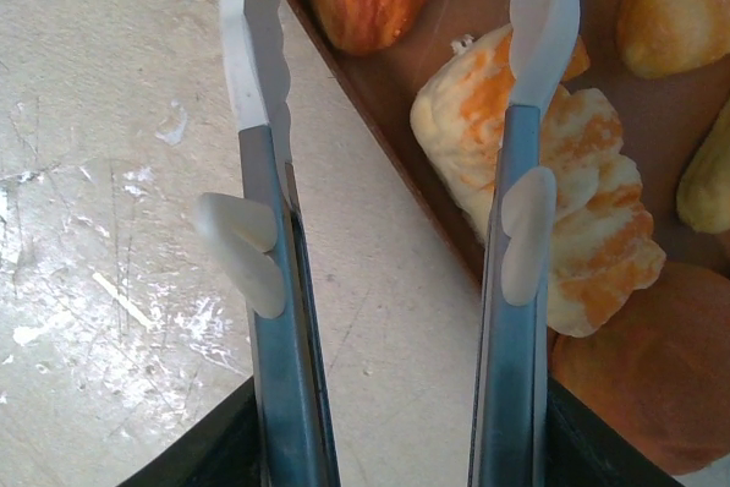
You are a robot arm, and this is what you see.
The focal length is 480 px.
1. Please give the three-axis offset from the jaws to the pale roll at (x=587, y=182).
Right: 2.4 inches, up: 0.6 inches, forward: 2.9 inches.
2. whats the distance to the round bun at (x=667, y=367) from the gripper fingers
5.3 inches.
